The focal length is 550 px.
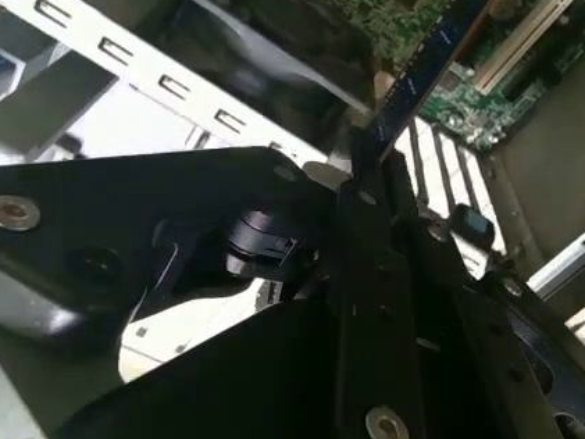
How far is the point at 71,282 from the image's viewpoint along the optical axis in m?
0.07

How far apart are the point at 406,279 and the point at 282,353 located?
0.03 m

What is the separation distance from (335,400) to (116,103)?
0.35 metres

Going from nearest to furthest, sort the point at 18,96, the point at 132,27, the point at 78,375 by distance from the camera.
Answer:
the point at 78,375, the point at 132,27, the point at 18,96

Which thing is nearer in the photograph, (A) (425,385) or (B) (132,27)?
(A) (425,385)

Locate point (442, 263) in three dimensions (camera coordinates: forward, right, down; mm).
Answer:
(109, 30, 9)

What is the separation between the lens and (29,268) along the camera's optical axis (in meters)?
0.07

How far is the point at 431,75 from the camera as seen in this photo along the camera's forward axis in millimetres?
143

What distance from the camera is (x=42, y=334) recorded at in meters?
0.07

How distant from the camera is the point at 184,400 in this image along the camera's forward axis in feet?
0.22

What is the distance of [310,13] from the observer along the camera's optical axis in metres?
0.26

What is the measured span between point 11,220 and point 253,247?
0.146 feet

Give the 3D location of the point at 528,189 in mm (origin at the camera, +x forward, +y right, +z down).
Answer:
(314, 141, -18)

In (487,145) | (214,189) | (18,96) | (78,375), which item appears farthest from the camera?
(487,145)

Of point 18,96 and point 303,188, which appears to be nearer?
point 303,188

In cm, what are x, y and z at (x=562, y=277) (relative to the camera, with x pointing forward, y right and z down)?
(22.9, 11.7, 2.5)

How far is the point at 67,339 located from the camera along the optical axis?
0.07m

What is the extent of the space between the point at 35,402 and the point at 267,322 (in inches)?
1.19

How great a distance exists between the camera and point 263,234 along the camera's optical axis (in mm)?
106

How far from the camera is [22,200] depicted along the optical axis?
7.8 cm

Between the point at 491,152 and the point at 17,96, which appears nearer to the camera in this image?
the point at 17,96

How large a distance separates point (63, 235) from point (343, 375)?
0.134 ft

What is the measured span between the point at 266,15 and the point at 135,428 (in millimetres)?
192
